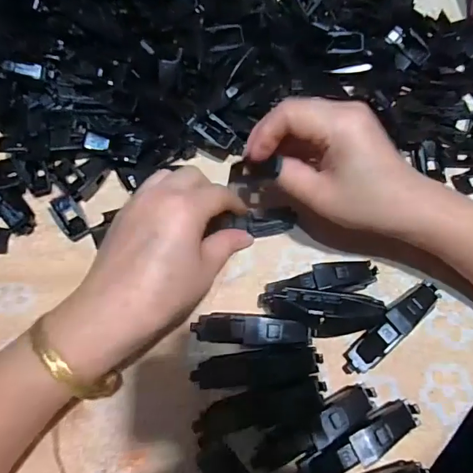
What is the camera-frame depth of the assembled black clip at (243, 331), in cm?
26.0
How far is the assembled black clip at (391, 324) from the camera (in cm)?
26.5
